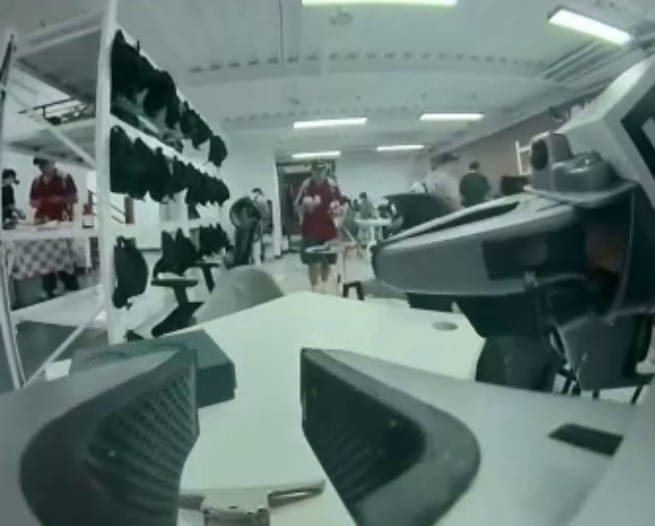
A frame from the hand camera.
| closer to viewer point (218, 368) vs point (224, 309) | Point (218, 368). |
| estimated 3D distance, point (224, 309) to point (218, 368) | 37.6 inches. |
| point (134, 165) z-depth | 35.0 inches. |
| d(point (95, 26), point (150, 20)) | 69.0 inches. |
| point (150, 20) camera depth | 69.6 inches. |
